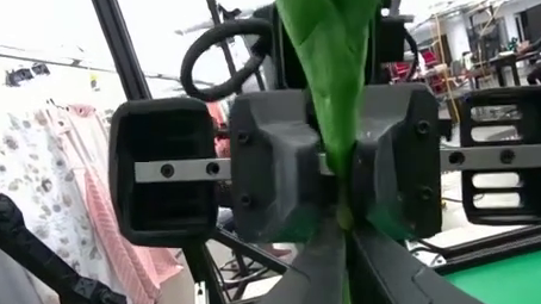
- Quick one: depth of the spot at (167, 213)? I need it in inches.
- ~7 in
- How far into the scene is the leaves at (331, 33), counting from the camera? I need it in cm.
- ~9 cm
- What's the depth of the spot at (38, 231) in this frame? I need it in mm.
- ~2575 mm
